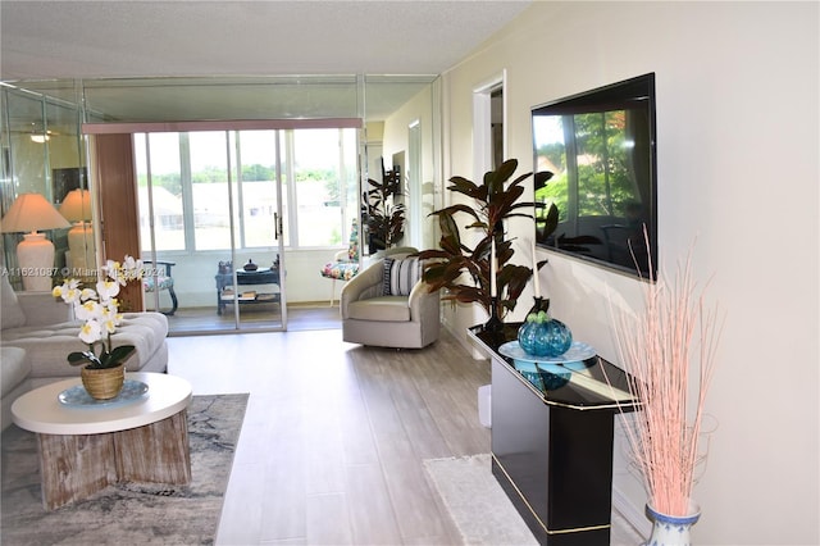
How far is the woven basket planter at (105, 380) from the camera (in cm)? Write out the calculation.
Edge pixels: (80, 378), (124, 378)
Physical size ≈ 21.2 cm
Size in the image = 124 − 80 = 44 px
Focal length ≈ 700 px
Depth = focal length × physical size / size in the image = 700 × 21.2 / 44 = 337.3 cm
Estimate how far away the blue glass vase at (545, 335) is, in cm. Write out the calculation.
Edge pixels: (517, 339), (572, 339)
Physical size ≈ 23.9 cm
Size in the image = 572 − 517 = 55 px
Depth = focal length × physical size / size in the image = 700 × 23.9 / 55 = 304.2 cm
